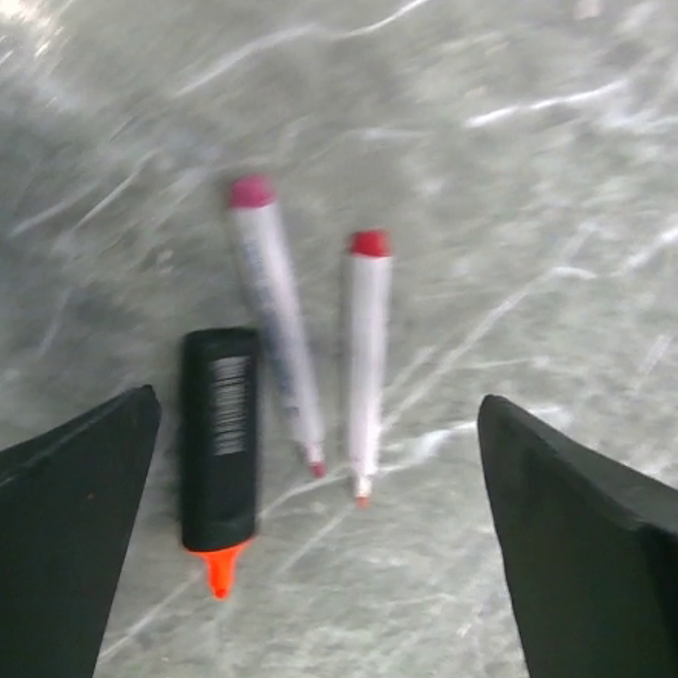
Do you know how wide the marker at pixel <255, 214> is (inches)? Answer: 0.5 inches.
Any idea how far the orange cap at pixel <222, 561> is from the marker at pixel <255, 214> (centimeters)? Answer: 11.8 centimeters.
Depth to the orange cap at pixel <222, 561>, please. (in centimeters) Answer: 20.5 centimeters.
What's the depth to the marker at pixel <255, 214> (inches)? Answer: 6.7 inches.
